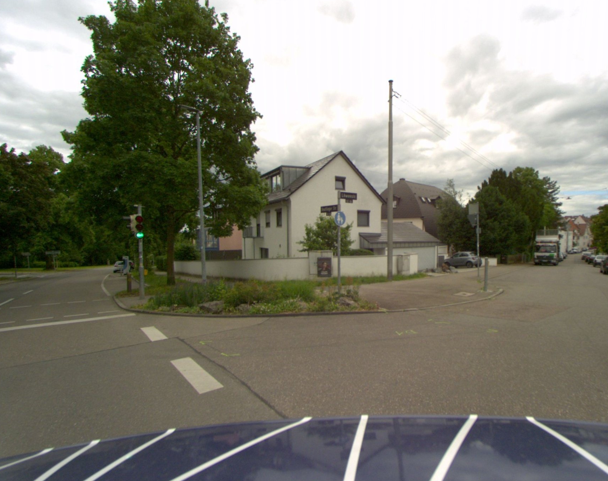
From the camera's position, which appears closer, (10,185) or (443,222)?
(10,185)

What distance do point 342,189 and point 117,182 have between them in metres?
17.4

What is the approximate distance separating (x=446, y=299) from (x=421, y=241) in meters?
18.2

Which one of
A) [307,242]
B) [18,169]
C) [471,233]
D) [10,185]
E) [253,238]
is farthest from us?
[18,169]

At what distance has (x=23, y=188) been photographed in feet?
118

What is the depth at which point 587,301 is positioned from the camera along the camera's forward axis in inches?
337

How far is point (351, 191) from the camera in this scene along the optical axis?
80.8 ft

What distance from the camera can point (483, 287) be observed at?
11572 millimetres

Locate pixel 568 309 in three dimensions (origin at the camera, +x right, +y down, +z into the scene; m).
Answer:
(7.17, 1.86, 7.48)

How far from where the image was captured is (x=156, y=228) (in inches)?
1219

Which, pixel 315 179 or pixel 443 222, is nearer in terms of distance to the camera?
pixel 315 179

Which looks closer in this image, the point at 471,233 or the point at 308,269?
the point at 308,269

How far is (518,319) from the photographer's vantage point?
255 inches

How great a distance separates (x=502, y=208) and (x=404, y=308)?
93.7 ft

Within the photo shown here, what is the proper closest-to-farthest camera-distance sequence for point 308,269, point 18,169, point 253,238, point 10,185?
point 308,269 < point 10,185 < point 253,238 < point 18,169

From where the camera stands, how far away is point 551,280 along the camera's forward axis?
14951mm

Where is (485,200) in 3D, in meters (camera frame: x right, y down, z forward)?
(19.45, -4.33, 31.67)

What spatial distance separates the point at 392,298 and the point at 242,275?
33.7 feet

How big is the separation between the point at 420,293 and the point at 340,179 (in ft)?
48.8

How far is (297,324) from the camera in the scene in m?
7.51

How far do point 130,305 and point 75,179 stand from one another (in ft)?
63.0

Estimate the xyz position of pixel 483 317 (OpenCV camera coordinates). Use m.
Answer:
(4.28, 1.83, 6.94)

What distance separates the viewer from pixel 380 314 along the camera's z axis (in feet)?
26.0
